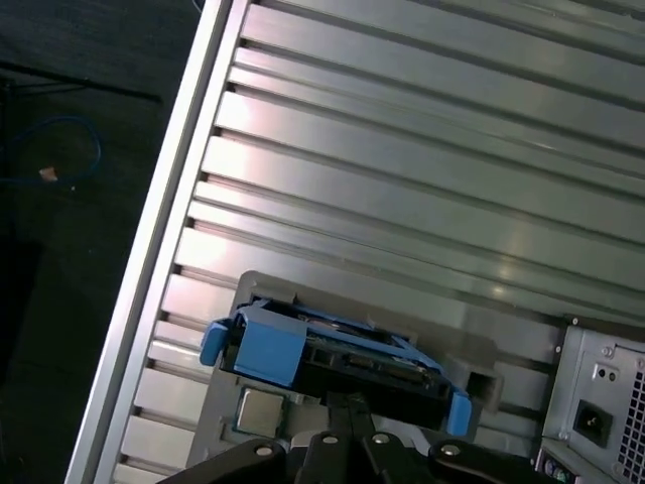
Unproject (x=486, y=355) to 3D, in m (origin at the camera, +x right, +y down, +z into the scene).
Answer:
(0.133, 0.089, 0.323)

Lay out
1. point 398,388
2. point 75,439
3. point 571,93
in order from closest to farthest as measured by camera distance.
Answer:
1. point 398,388
2. point 571,93
3. point 75,439

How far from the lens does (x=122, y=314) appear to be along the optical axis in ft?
1.058

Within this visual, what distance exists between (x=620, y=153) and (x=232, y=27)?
1.142ft

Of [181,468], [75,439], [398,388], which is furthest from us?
[75,439]

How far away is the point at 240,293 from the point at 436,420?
0.627 feet

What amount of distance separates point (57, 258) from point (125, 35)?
675 mm

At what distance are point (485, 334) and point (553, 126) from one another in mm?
186

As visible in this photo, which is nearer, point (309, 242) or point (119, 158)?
point (309, 242)

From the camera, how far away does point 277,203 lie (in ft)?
1.085

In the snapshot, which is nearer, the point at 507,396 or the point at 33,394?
the point at 507,396

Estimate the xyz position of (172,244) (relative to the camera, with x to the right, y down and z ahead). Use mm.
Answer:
(-123, -2, 327)

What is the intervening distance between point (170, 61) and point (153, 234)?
40.45 inches

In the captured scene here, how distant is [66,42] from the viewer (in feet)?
3.778

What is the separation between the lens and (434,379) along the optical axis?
176mm

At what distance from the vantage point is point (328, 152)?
0.332 metres

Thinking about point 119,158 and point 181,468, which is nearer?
point 181,468

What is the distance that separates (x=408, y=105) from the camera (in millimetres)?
335

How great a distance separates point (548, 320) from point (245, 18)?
0.362 m

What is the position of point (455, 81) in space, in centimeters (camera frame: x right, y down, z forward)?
(11.2, -14.0, 33.6)

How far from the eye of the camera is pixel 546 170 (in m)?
0.336

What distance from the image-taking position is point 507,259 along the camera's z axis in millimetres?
332

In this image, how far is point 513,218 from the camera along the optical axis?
334 mm
